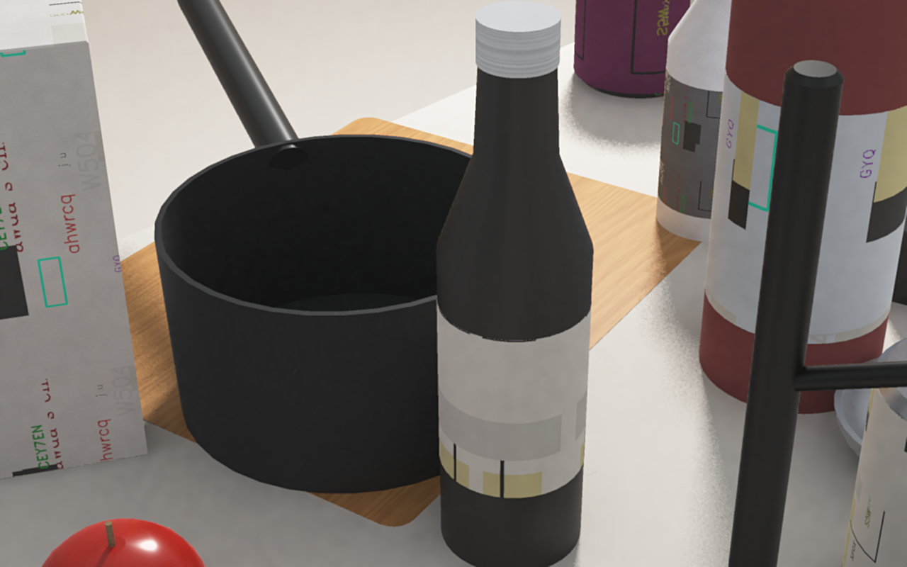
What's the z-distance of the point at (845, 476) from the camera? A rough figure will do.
668 mm.
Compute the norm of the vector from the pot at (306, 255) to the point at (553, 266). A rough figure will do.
260 mm.
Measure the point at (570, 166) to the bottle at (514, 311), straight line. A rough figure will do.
393 mm.
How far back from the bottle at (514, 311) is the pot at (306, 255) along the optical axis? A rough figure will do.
230 mm.
